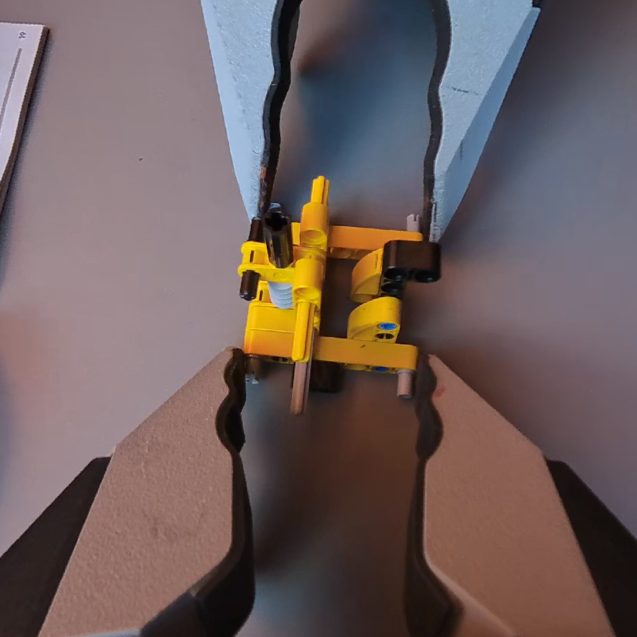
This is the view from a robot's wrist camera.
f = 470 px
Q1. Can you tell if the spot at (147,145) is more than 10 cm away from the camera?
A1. Yep

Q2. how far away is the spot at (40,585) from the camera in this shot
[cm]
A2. 6.4

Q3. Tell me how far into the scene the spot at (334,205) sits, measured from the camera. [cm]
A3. 17.8

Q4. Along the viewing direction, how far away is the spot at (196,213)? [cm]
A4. 17.7

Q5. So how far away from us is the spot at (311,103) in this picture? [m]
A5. 0.195

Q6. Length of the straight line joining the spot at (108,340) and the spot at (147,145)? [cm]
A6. 7.6

